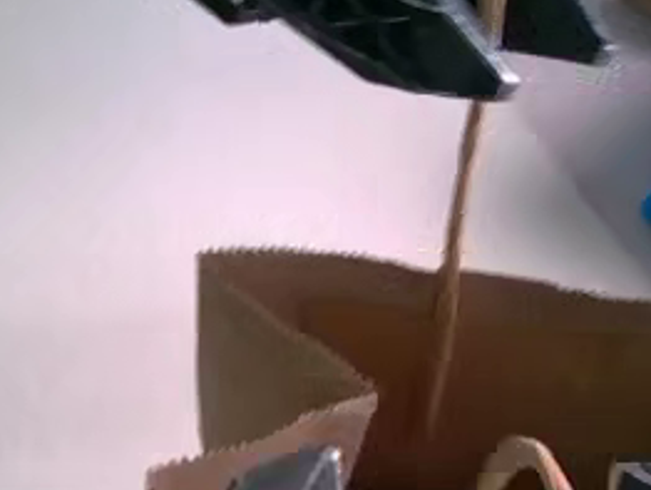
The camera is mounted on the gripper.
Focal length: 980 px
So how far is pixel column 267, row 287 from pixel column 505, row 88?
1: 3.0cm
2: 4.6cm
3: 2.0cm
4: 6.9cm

4

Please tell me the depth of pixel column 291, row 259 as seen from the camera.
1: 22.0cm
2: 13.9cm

1

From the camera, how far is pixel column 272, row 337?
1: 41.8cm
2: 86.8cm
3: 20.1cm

3

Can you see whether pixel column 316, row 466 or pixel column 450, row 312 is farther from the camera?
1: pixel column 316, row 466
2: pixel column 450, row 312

2

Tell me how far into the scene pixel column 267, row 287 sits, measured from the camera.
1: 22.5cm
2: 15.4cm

1

